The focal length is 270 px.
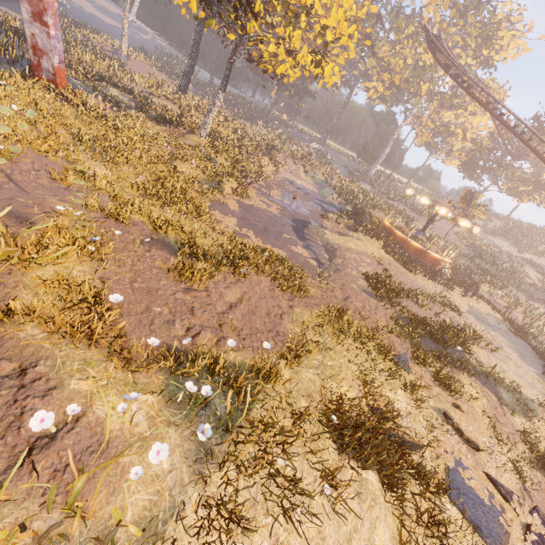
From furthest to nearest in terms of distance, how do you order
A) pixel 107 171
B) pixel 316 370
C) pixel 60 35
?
pixel 60 35 > pixel 107 171 > pixel 316 370

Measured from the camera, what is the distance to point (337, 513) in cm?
480

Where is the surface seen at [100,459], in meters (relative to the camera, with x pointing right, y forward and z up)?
(-2.17, 3.43, -2.35)

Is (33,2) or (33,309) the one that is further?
(33,2)

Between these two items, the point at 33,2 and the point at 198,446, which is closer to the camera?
the point at 198,446

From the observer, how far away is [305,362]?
686 centimetres

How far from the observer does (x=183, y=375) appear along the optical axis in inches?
201

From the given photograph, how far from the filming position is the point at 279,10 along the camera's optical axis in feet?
45.5

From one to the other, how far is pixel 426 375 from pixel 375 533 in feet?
20.3

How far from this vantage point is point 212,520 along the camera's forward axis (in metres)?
3.68

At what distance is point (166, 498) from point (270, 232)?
13271 millimetres

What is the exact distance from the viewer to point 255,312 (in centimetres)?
835

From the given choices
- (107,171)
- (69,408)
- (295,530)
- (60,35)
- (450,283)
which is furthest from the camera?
(450,283)

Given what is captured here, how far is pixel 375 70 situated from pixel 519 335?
52333 mm

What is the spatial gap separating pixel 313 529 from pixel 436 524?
300 centimetres

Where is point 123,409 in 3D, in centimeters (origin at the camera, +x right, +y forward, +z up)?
(-217, 398, -200)

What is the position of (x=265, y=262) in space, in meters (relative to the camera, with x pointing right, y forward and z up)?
(-0.29, 10.88, 0.39)

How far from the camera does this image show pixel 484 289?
29141mm

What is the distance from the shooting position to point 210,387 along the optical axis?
188 inches

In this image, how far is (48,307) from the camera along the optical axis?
5.19 metres

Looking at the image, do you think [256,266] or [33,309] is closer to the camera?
[33,309]

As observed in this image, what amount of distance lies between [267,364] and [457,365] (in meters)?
9.66

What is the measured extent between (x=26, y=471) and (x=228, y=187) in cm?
1697
